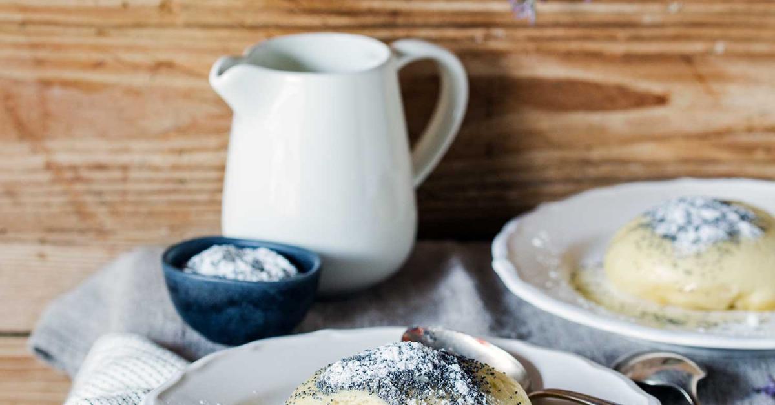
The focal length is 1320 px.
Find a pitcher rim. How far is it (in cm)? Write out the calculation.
Position in the image: (321, 73)
Edge pixels: (241, 56), (392, 53)
Apparent size = sqrt((392 - 241)^2 + (56 - 53)^2) = 151 px
True size ≈ 9.2 cm
Distance from the camera = focal length * true size / apparent size = 1320 * 9.2 / 151 = 80.4 cm
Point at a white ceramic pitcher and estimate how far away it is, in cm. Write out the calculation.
Position in the image: (330, 149)
Edge pixels: (326, 33), (338, 293)
Apparent size = sqrt((338 - 326)^2 + (293 - 33)^2) = 260 px
True size ≈ 15.7 cm
Distance from the camera = focal length * true size / apparent size = 1320 * 15.7 / 260 = 79.7 cm
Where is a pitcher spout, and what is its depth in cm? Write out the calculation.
Position in the image: (229, 80)
Edge pixels: (227, 57), (233, 110)
Apparent size = sqrt((233 - 227)^2 + (110 - 57)^2) = 53 px
True size ≈ 3.1 cm
Distance from the camera = focal length * true size / apparent size = 1320 * 3.1 / 53 = 77.2 cm
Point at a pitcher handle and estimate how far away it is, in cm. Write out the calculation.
Position in the image: (443, 107)
Edge pixels: (429, 173), (434, 45)
Apparent size = sqrt((434 - 429)^2 + (173 - 45)^2) = 128 px
True size ≈ 8.4 cm
Distance from the camera = focal length * true size / apparent size = 1320 * 8.4 / 128 = 86.6 cm
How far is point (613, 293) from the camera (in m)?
0.82
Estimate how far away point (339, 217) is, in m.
0.80
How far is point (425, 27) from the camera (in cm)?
89.1
